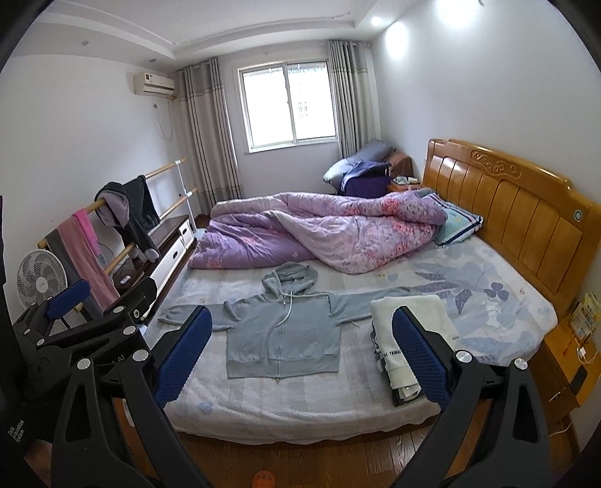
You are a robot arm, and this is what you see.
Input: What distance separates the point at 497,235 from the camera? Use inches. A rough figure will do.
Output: About 40 in from the camera.
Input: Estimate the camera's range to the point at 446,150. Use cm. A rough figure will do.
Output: Roughly 150 cm from the viewpoint.
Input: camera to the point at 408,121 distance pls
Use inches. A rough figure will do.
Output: That's 86 in.
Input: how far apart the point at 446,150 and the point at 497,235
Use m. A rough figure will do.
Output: About 0.87 m, straight-line.
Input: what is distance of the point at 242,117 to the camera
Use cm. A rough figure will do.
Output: It's roughly 291 cm from the lens.
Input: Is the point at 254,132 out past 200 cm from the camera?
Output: yes
